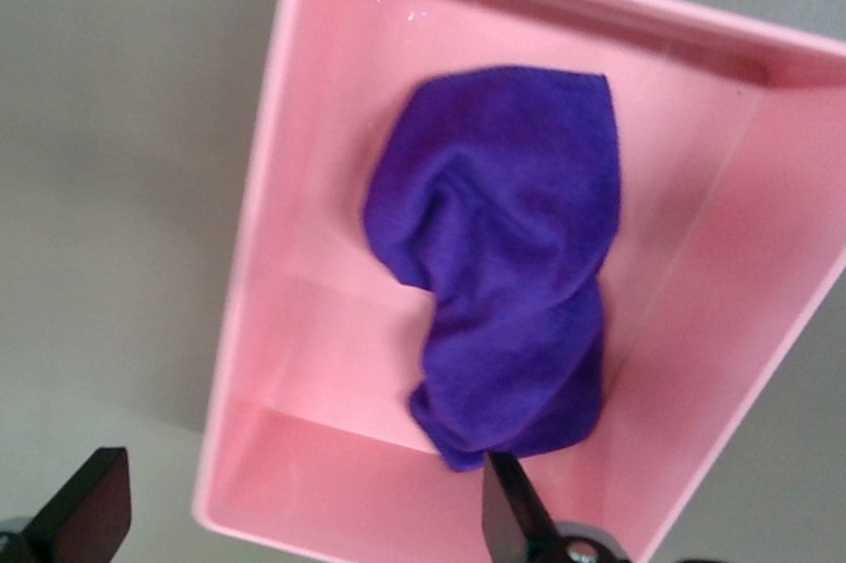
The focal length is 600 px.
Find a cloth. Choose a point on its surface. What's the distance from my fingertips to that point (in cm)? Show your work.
Where the fingertips would meet: pixel (313, 464), depth ~ 16.4 cm
Cloth: pixel (511, 259), depth ~ 33.3 cm
Ahead = object depth - fingertip depth = 33.3 - 16.4 = 16.9 cm
Right of the fingertips ~ 9.8 cm
Down from the fingertips ~ -5.2 cm
Total distance = sqrt(ahead**2 + right**2 + down**2) = sqrt(16.9**2 + 9.8**2 + (-5.2)**2) = 20.2 cm
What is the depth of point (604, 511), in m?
0.363
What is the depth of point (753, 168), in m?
0.303
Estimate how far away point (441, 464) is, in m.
0.421
